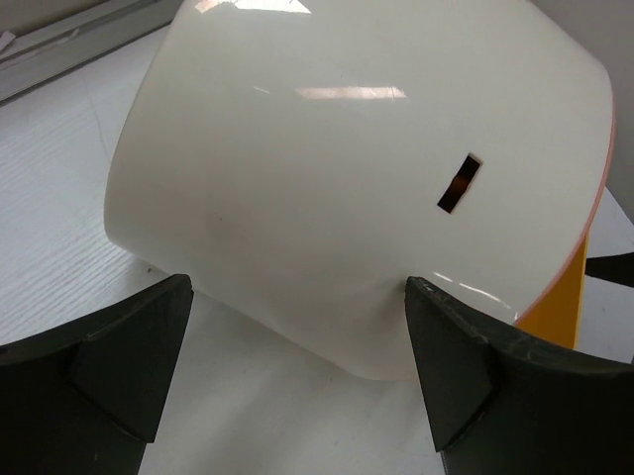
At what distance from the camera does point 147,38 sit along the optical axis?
1.172 ft

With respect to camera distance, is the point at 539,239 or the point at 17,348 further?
the point at 539,239

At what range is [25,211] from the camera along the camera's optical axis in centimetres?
28.9

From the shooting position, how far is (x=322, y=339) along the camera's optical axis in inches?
7.11

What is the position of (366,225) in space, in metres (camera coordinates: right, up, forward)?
(0.020, 0.006, 0.140)

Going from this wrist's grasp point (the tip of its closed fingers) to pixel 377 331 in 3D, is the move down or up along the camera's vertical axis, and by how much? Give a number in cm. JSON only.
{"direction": "down", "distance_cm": 2.1}

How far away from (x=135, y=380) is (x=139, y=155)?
0.246 ft

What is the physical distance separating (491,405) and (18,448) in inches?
3.46

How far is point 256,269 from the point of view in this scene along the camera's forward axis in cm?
15.5

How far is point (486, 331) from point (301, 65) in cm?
9.6

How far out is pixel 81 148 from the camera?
0.314 m

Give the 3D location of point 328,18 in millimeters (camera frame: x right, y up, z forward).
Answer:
(6, 73, 126)

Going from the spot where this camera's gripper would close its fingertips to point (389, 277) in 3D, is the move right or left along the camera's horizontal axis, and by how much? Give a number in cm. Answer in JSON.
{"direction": "right", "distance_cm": 3.6}

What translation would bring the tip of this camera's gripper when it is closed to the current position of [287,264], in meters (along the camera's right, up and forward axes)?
(-0.003, 0.008, 0.001)

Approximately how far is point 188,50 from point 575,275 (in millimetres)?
284

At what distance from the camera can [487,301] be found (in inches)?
5.89

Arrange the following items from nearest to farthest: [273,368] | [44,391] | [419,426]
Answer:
[44,391], [273,368], [419,426]

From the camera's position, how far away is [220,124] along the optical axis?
12.8cm

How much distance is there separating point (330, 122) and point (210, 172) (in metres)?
0.044

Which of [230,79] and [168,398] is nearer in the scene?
[230,79]

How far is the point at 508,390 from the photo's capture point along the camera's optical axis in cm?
7.2

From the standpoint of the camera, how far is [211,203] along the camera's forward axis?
139 mm

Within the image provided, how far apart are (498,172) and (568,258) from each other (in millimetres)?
46

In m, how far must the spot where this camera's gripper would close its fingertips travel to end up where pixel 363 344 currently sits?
0.048

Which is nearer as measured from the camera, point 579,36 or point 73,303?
point 73,303

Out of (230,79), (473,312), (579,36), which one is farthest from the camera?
(579,36)

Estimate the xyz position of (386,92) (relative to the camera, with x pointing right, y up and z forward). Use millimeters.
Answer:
(26, 50, 131)
